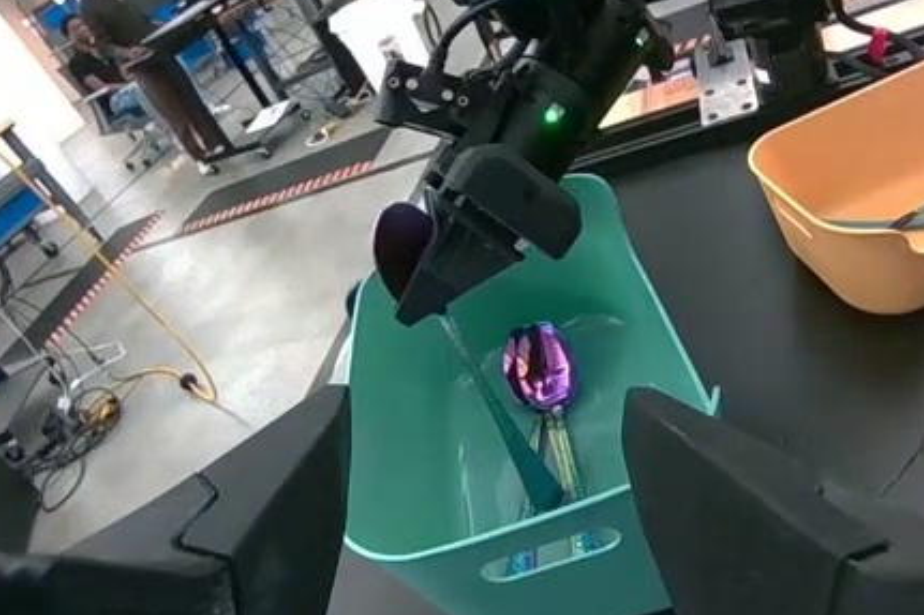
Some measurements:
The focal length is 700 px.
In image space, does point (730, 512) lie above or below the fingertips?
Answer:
below
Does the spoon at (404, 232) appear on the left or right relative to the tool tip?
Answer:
left
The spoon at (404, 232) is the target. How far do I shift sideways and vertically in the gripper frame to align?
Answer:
2.3 centimetres left, 4.3 centimetres down
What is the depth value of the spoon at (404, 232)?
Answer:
37.7 centimetres
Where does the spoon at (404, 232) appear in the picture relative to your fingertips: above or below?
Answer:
above
